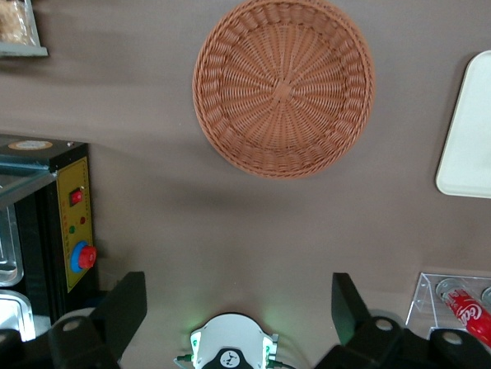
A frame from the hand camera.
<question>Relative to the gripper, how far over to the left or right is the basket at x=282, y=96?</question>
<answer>46 mm to the right.</answer>
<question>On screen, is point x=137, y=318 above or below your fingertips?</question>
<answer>Below.</answer>
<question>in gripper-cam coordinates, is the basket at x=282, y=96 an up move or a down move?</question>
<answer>Up.</answer>
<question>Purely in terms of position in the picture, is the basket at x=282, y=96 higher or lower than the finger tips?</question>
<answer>Higher.</answer>
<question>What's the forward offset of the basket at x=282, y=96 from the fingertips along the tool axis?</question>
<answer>423 mm.</answer>
